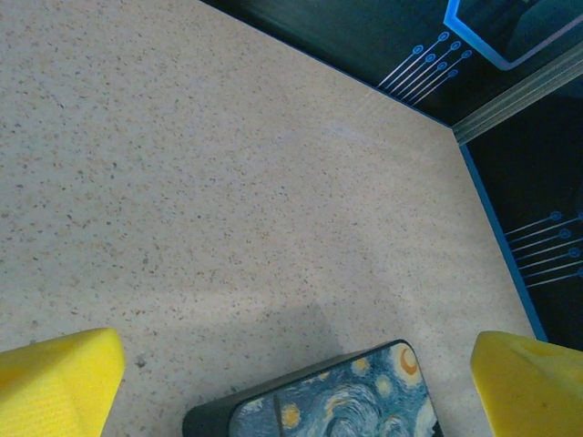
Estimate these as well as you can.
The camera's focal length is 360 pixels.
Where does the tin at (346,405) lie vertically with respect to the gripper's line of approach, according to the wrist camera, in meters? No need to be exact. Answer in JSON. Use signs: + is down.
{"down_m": 0.14}
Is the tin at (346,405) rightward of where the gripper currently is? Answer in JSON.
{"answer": true}
